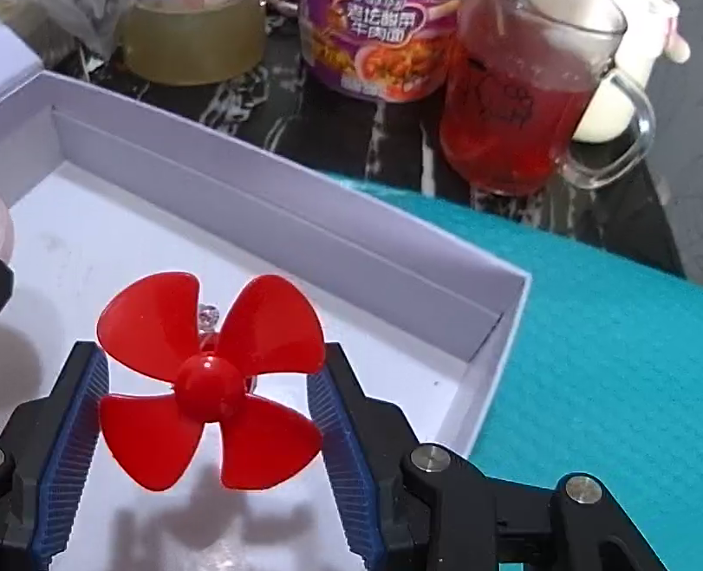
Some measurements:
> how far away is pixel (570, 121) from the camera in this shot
About 24.6 cm
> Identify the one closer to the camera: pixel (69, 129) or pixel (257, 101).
Pixel (69, 129)
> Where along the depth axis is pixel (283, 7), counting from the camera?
About 37.4 cm
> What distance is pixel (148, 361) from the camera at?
About 10.3 cm
